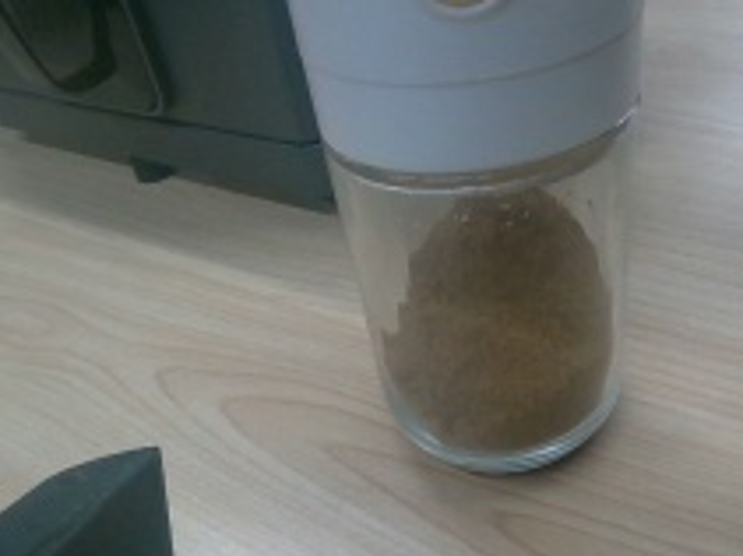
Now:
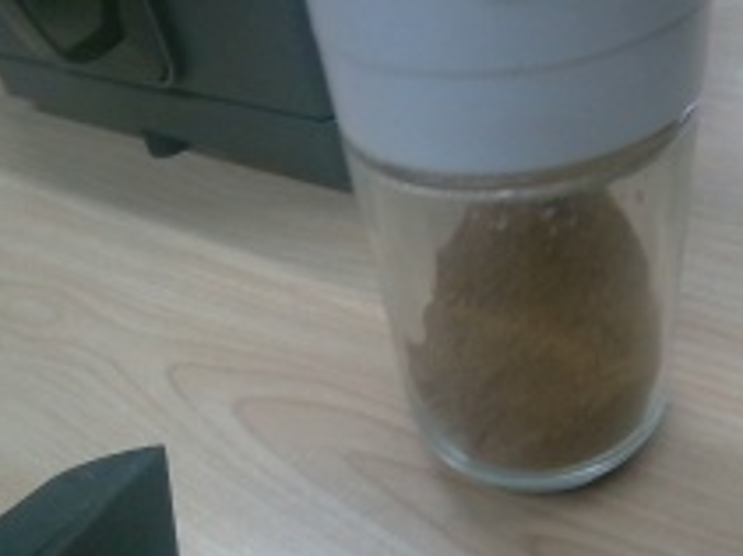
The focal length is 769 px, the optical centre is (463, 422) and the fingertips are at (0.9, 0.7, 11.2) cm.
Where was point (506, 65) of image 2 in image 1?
[466, 77]
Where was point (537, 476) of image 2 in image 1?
[501, 456]
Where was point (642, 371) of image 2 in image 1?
[596, 357]
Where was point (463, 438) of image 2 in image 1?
[434, 422]
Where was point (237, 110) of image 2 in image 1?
[222, 137]
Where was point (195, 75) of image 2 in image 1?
[183, 104]
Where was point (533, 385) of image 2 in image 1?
[498, 372]
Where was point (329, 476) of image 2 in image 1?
[310, 465]
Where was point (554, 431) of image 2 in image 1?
[517, 413]
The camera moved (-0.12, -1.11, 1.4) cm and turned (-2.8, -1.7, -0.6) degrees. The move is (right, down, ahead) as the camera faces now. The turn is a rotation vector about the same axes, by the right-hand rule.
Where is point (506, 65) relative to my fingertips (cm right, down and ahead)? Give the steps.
Same point in image 1: (466, 77)
Lens distortion: small
Corrected for the turn = (466, 77) rotated by (2.8, 1.7, 0.6) degrees = (493, 31)
Parallax in y = 31 - 65 = -34 px
Pixels from centre = 31 - 422 = -391 px
Depth = (focal length * move down - pixels from centre * move ahead) / parallax = (769 * (-1.11) - (-391) * 1.4) / (-34) = (-853.59 - (-547.4)) / (-34) = -306.19 / (-34) = 9.0 cm
Right of the camera = (x - centre x) * depth / focal length = (506 - 463) * 9.0 / 769 = 0.5 cm
Down from the camera = (y - centre y) * depth / focal length = (65 - 422) * 9.0 / 769 = -4.2 cm
Offset = (right, down, depth) - fingertips = (0.5, -4.2, 9.0) - (0.9, 0.7, 11.2) = (-0.4, -4.9, -2.2) cm
Between the fingers? no
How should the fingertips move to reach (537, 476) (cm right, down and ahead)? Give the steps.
Same point in image 1: (501, 456)
Lens distortion: small
Corrected for the turn = (501, 456) rotated by (2.8, 1.7, 0.6) degrees = (524, 419)
Parallax in y = 419 - 476 = -57 px
Pixels from centre = 419 - 422 = -3 px
Depth = (focal length * move down - pixels from centre * move ahead) / parallax = (769 * (-1.11) - (-3) * 1.4) / (-57) = (-853.59 - (-4.2)) / (-57) = -849.39 / (-57) = 14.9 cm
Right of the camera = (x - centre x) * depth / focal length = (537 - 463) * 14.9 / 769 = 1.4 cm
Down from the camera = (y - centre y) * depth / focal length = (476 - 422) * 14.9 / 769 = 1.0 cm
Offset = (right, down, depth) - fingertips = (1.4, 1.0, 14.9) - (0.9, 0.7, 11.2) = (0.5, 0.3, 3.7) cm
Between the fingers? no
